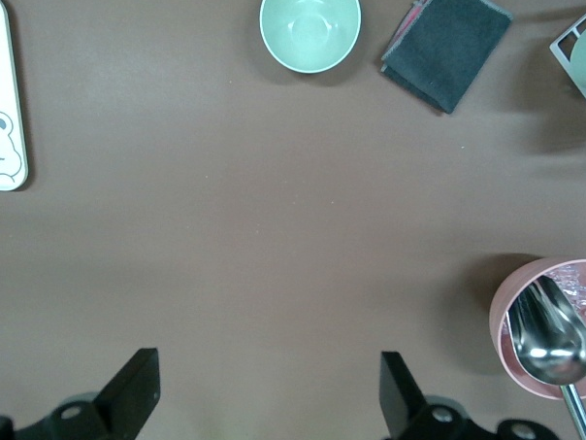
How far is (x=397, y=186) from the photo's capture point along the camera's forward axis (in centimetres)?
53.3

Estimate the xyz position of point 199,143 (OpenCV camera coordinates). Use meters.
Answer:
(-0.132, -0.108, 0.533)

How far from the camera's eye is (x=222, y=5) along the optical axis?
1.625 ft

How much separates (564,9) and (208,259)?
0.587 meters

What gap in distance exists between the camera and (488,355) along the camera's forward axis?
22.82 inches

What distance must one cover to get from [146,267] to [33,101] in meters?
0.283

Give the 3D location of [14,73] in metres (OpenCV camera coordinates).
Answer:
(-0.386, -0.203, 0.521)

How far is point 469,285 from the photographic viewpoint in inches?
21.97

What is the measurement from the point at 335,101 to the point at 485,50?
203mm

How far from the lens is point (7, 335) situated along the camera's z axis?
60.7 centimetres

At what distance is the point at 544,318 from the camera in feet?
1.640

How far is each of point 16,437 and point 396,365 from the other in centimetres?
11.7

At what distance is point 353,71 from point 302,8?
103 millimetres

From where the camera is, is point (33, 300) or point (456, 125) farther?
point (33, 300)

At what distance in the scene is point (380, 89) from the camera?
508 millimetres

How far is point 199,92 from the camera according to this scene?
0.519 metres

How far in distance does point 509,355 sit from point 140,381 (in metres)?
0.522

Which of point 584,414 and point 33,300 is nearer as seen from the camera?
point 584,414

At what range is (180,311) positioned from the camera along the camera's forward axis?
0.586 metres

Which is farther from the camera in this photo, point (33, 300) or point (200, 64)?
point (33, 300)

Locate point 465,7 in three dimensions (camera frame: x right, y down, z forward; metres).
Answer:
(0.217, -0.268, 0.469)
